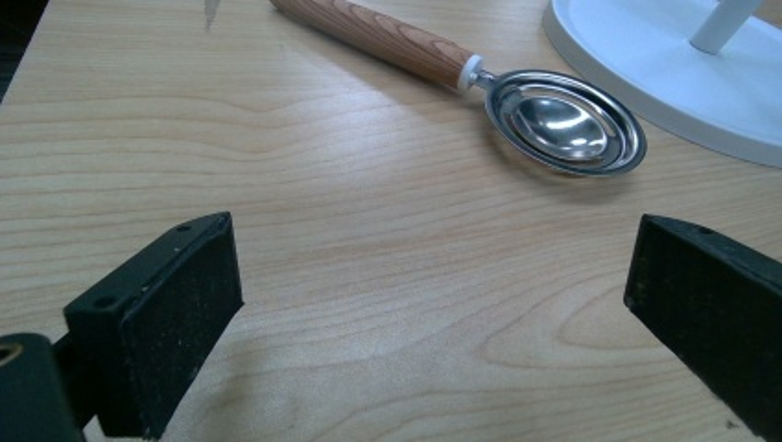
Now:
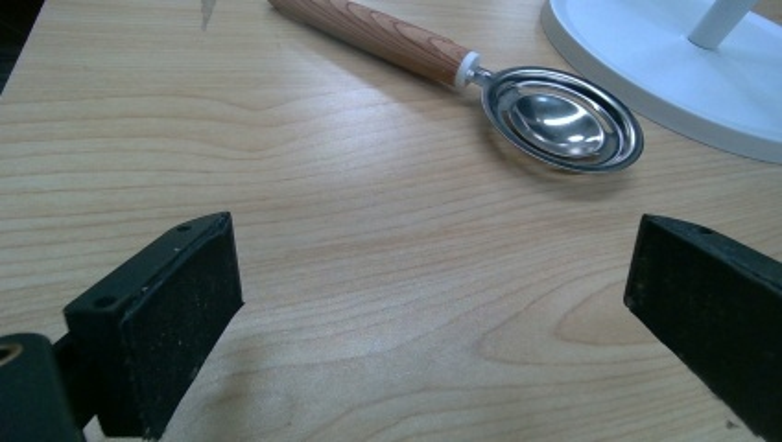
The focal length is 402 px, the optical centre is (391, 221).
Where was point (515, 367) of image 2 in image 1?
[518, 370]
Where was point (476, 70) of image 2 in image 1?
[479, 73]
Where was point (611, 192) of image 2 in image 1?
[613, 195]
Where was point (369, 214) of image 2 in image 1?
[373, 216]
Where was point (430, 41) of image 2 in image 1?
[433, 44]
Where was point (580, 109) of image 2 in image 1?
[582, 113]
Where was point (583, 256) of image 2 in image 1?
[586, 260]
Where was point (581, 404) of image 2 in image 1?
[585, 408]
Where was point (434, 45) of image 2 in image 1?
[437, 47]
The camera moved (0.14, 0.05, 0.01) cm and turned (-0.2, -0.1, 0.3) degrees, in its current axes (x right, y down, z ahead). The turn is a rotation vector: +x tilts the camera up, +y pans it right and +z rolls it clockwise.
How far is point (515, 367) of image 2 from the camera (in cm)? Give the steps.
Same point in image 1: (518, 370)
Lens distortion: small
Corrected for the turn = (518, 370) rotated by (0.2, 0.1, -0.3) degrees = (519, 368)
Shift in x = 519 - 515 = 4 px, too small to triangulate
Depth ≈ 11.6 cm
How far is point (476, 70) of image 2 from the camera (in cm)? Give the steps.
Same point in image 1: (479, 73)
Lens distortion: small
Corrected for the turn = (479, 73) rotated by (0.2, 0.1, -0.3) degrees = (479, 71)
Shift in x = 479 - 476 = 3 px, too small to triangulate
Depth ≈ 18.8 cm
